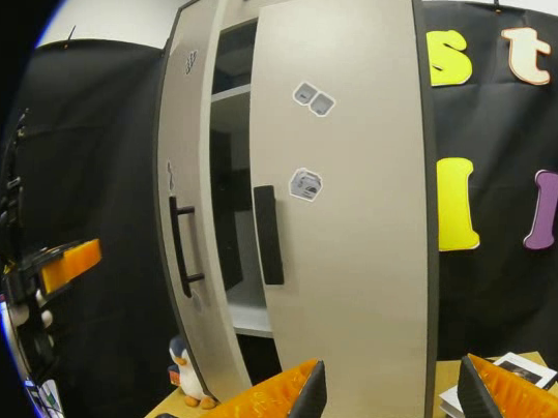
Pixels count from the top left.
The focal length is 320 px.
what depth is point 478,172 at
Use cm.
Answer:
72.7
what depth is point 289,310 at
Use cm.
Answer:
43.0
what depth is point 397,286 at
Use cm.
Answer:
37.9
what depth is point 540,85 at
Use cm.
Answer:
60.6
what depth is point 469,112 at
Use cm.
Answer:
71.8
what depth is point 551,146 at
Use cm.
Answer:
62.2
